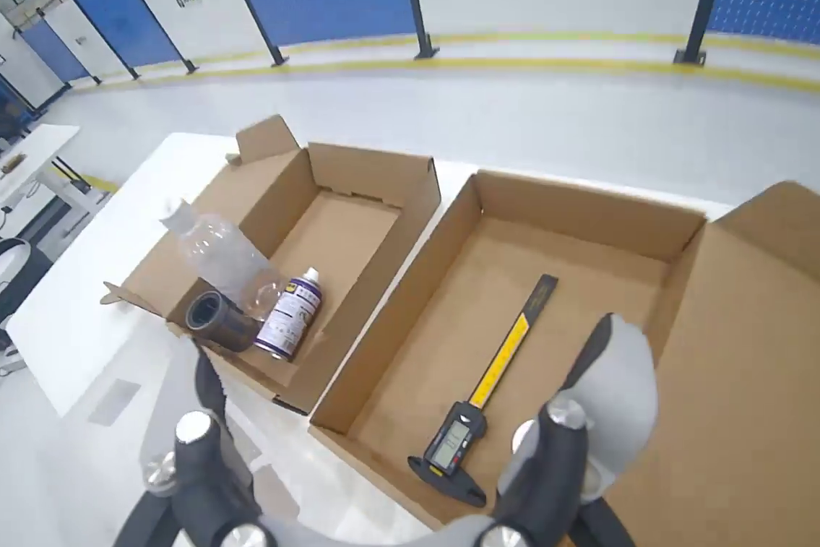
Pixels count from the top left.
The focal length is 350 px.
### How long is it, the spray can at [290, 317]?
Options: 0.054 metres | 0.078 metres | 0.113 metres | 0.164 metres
0.113 metres

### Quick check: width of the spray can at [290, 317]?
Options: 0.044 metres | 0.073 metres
0.044 metres

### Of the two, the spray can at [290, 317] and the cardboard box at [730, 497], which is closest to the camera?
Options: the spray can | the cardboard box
the cardboard box

